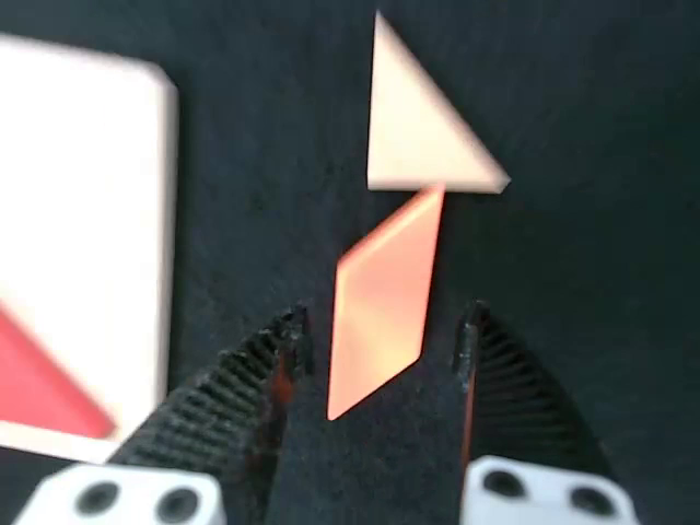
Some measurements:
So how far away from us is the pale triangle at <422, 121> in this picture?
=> 12.8 centimeters
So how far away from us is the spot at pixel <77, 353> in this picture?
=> 15.9 centimeters
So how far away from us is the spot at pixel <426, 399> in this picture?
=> 16.2 centimeters
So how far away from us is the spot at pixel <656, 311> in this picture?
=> 15.0 centimeters
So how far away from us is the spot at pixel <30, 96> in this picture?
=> 13.3 centimeters
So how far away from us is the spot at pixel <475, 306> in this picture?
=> 12.2 centimeters
